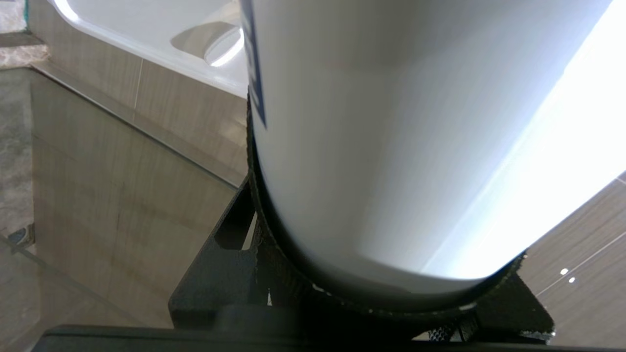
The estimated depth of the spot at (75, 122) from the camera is 718 mm.
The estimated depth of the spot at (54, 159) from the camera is 805 mm.
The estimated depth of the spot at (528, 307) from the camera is 74 mm.
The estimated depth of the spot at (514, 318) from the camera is 71 mm.
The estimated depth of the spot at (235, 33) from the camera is 246 mm.
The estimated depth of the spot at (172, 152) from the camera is 696 mm.
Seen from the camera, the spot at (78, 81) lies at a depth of 698 mm.
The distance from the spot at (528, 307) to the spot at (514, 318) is 6 mm.
